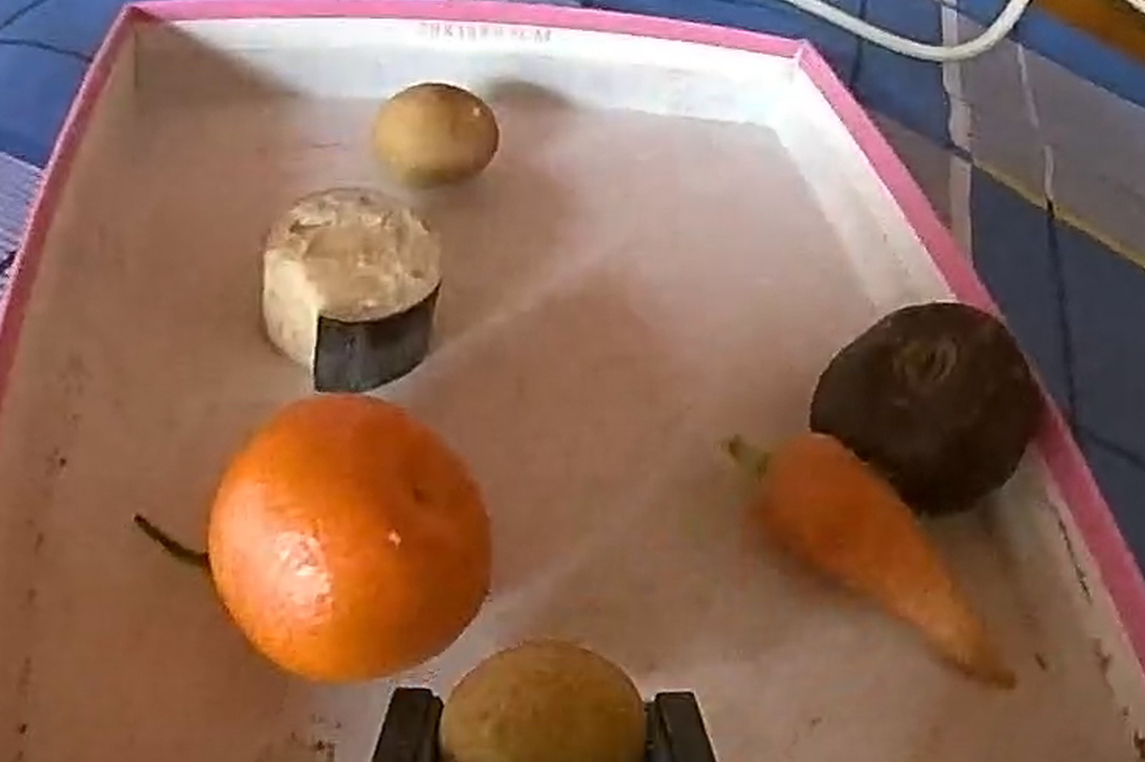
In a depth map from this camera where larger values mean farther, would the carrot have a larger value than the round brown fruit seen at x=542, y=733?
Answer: Yes
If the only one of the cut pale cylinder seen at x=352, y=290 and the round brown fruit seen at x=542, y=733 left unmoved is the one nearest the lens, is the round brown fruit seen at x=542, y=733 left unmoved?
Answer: Yes
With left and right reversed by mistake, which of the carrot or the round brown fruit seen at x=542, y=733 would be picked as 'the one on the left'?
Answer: The carrot
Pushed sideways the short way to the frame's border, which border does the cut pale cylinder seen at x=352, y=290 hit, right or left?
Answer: Left
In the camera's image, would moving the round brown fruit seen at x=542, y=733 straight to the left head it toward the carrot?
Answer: No
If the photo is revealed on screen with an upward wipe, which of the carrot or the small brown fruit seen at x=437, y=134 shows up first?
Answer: The carrot
